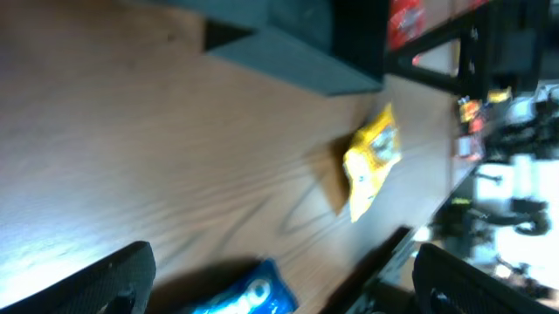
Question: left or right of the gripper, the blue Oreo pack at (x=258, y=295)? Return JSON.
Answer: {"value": "left"}

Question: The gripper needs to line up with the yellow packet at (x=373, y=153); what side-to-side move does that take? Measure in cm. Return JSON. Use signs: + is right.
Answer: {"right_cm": 13.5}

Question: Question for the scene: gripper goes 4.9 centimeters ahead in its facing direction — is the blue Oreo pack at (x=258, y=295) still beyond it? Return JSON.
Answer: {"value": true}

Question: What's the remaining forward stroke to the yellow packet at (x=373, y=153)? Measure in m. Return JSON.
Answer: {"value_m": 0.307}

